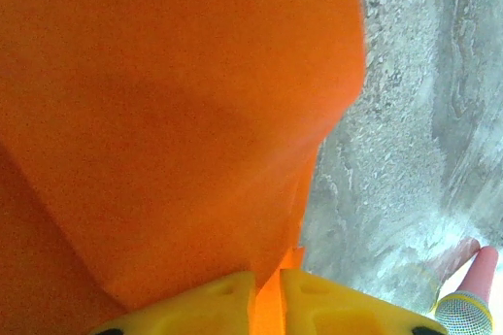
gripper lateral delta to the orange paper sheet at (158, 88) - Left: 15 mm
